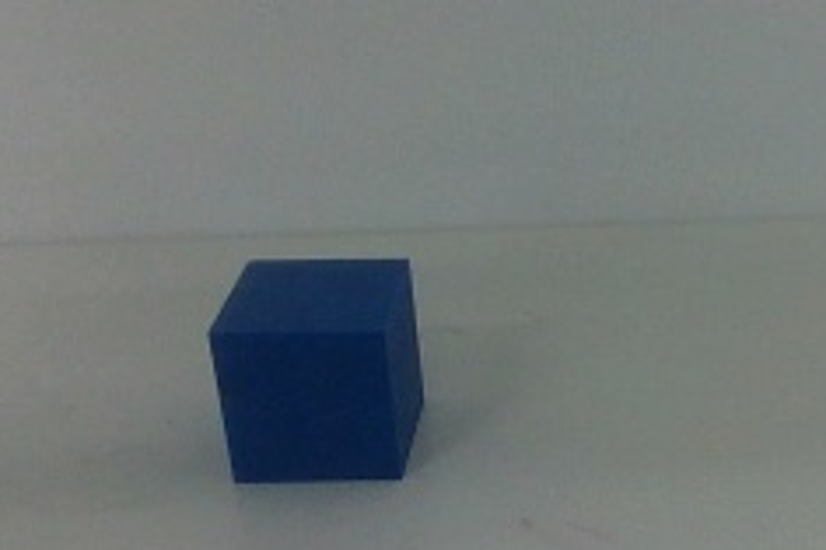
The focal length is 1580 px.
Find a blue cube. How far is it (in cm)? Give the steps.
Pixel: (316, 352)
Edge pixels: (316, 260), (316, 478)
Size in pixels = 478 − 260 = 218 px
Physical size ≈ 6.9 cm
Distance = focal length × physical size ÷ size in pixels = 1580 × 6.9 ÷ 218 = 50.0 cm
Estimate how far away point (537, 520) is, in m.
0.453
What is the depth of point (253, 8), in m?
0.618
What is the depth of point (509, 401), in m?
0.520
